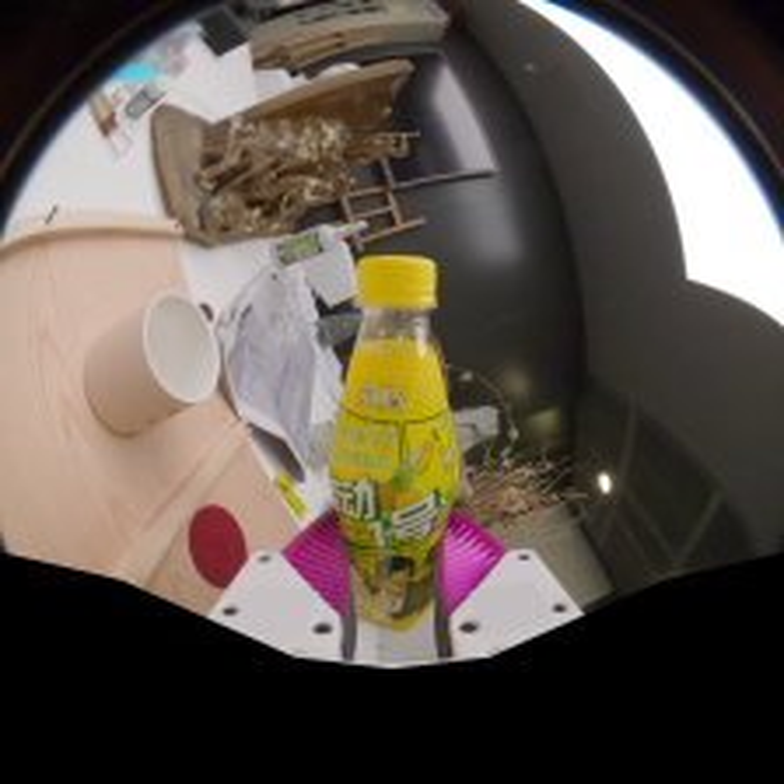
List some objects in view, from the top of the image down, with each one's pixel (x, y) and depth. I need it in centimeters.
1. small wooden easel: [397, 225]; 208.6 cm
2. white glue bottle: [292, 250]; 61.5 cm
3. yellow marker: [281, 484]; 42.9 cm
4. dark red disc: [218, 547]; 24.7 cm

